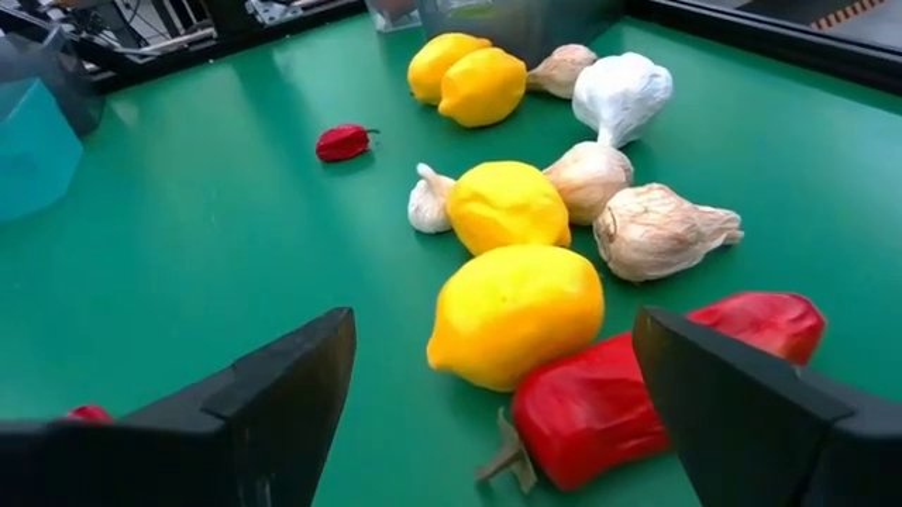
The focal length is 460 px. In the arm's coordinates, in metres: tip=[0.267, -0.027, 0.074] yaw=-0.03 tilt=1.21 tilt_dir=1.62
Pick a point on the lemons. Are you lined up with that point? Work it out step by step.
Lemons: pixel (515, 313)
Where the gripper would land, going straight down: (519, 455)
Offset right in the image ≈ 0.005 m
Offset up in the image ≈ 0.038 m
Image right, in the arm's axes = (cos(yaw), sin(yaw)) = (cos(-0.03), sin(-0.03)) = (1.000, -0.030)
Image up, in the arm's axes = (-sin(yaw), cos(yaw)) = (0.030, 1.000)
Move = offset right × image right + offset up × image up = 0.005 × (1.000, -0.030) + 0.038 × (0.030, 1.000) = (0.006, 0.038) m
Goal = tip + move = (0.267, -0.027) + (0.006, 0.038) = (0.273, 0.011) m
Distance to move = √(0.006² + 0.038²) = 0.038 m
Lined up (within 0.02 m)? 0.038 ≥ 0.02, so no
